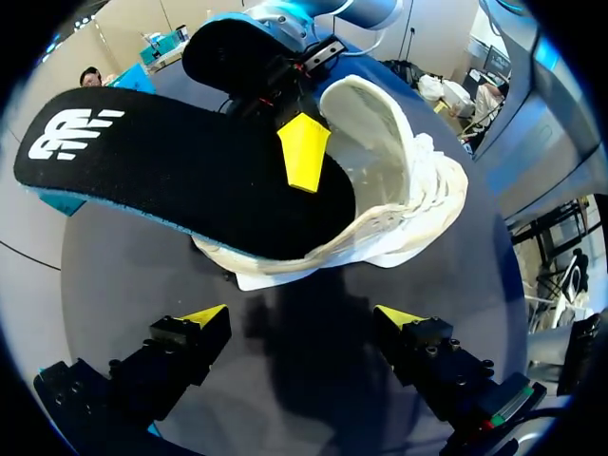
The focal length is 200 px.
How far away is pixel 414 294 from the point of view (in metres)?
0.19

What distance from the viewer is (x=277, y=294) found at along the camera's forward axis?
0.647 ft

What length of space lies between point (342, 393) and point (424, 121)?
16.99 inches

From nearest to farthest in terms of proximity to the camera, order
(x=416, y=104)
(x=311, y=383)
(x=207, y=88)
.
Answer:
(x=311, y=383) → (x=416, y=104) → (x=207, y=88)

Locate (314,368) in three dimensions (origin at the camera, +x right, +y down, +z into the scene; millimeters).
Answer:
(13, 137, 170)

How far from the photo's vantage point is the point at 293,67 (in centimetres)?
10.8

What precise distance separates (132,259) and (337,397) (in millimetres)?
322

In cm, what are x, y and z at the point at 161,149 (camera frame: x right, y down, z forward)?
(-5.5, -3.2, 5.9)

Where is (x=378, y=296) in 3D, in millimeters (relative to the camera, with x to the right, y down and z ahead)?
(79, 67, 191)

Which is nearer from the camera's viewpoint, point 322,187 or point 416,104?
point 322,187

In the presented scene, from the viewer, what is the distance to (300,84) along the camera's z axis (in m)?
0.10

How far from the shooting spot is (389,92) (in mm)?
305

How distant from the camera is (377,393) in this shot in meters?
0.15

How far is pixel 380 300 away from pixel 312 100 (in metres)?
0.19

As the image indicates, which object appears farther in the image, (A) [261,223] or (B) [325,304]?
(B) [325,304]

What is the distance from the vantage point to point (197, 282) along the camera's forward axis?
0.20 m

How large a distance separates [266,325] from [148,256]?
0.612 ft

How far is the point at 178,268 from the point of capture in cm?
21.0

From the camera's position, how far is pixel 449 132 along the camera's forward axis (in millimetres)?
269

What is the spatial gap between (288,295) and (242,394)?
5.12 inches

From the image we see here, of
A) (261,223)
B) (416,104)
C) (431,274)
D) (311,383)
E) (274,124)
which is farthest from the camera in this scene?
(416,104)

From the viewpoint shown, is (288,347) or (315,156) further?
(288,347)

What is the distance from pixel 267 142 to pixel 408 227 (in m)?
0.13
